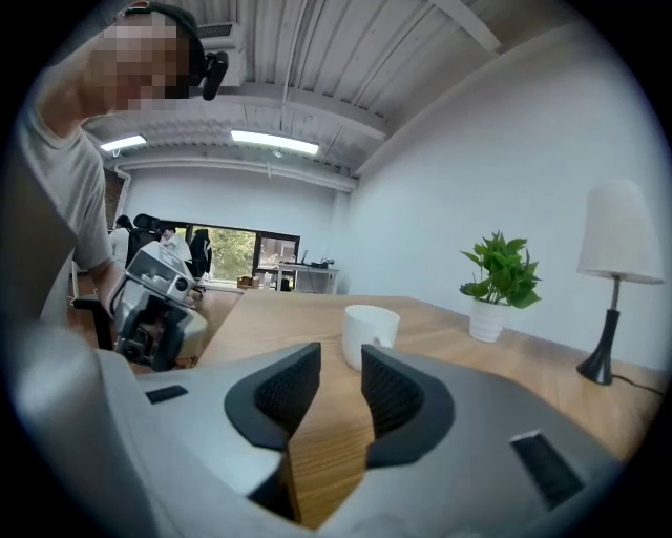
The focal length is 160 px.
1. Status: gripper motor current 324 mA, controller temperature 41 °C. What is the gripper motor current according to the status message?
324 mA
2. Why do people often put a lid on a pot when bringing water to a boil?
The lid traps heat, so the water boils sooner.
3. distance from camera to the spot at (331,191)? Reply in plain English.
From the lens, the spot at (331,191) is about 3.40 m away.
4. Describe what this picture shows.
A gripper's two dark jaws point toward a white mug on a wooden table with a potted plant and a lamp, while a person stands at the left in a bright room.
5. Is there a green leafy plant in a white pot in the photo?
Yes, there is.
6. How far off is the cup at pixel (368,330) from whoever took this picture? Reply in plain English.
The cup at pixel (368,330) sits 0.19 m from the camera.
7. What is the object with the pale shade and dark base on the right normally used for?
It is normally used to give light.
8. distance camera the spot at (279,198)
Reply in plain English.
Along the camera's viewing axis, the spot at (279,198) is 3.14 m out.
